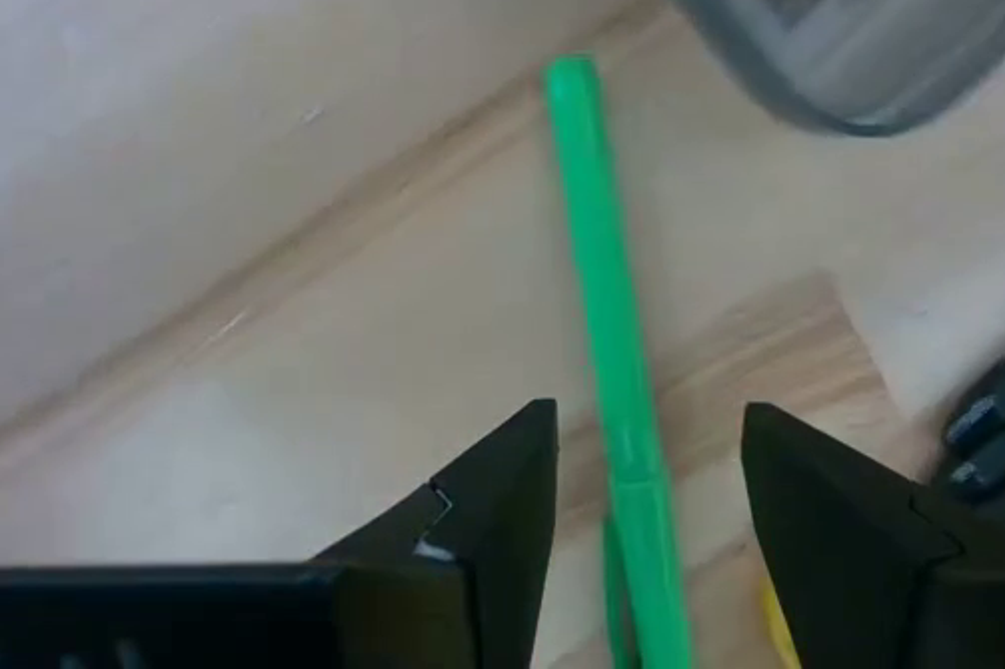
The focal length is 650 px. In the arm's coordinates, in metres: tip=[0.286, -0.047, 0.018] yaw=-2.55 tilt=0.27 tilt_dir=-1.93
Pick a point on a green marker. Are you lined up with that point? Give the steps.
Green marker: at (608, 330)
Where the gripper would land: (631, 404)
Offset right in the picture ≈ -0.004 m
Offset up in the picture ≈ 0.014 m
Picture right, in the arm's axes = (cos(yaw), sin(yaw)) = (cos(-2.55), sin(-2.55)) = (-0.830, -0.558)
Picture up, in the arm's axes = (-sin(yaw), cos(yaw)) = (0.558, -0.830)
Move = offset right * picture right + offset up * picture up = -0.004 * (-0.830, -0.558) + 0.014 * (0.558, -0.830) = (0.011, -0.009) m
New position = tip + move = (0.286, -0.047) + (0.011, -0.009) = (0.297, -0.056) m
Length of the move = sqrt(0.011^2 + (-0.009)^2) = 0.014 m
Lined up (within 0.02 m)? 0.014 < 0.02, so yes
